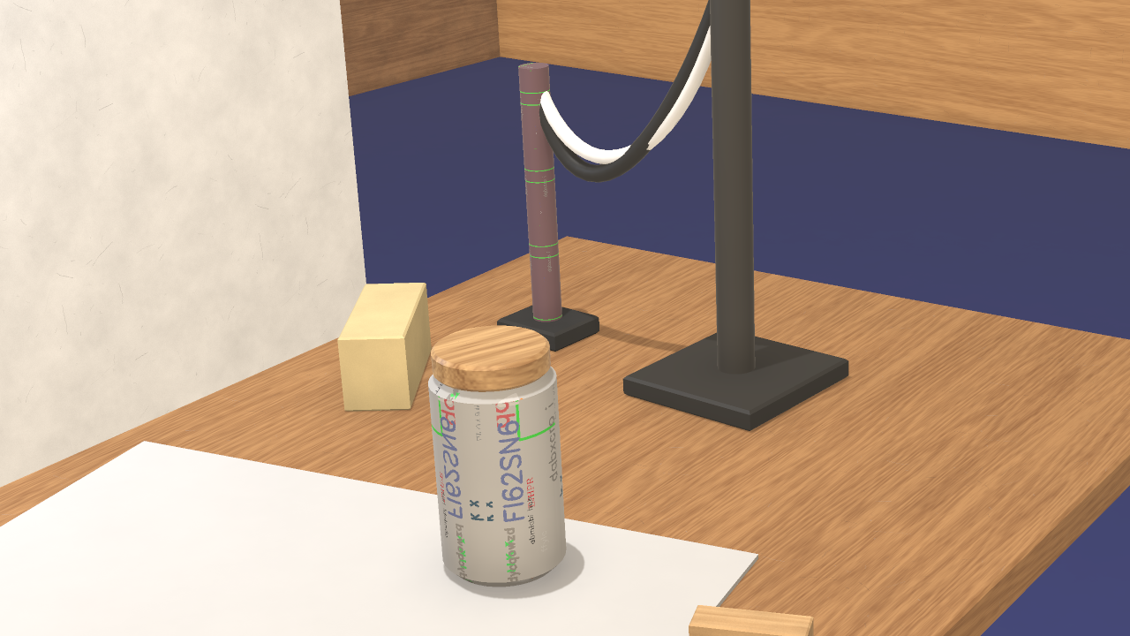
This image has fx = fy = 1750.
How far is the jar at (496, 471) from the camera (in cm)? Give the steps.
Actual size ≈ 14.5 cm
Edges: (489, 326), (503, 586)
Apparent size = sqrt((503 - 489)^2 + (586 - 326)^2) = 260 px
Distance = focal length * actual size / apparent size = 1750 * 14.5 / 260 = 97.6 cm
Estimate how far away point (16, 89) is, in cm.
143.0
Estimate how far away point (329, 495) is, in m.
1.11
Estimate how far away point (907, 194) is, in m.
3.96
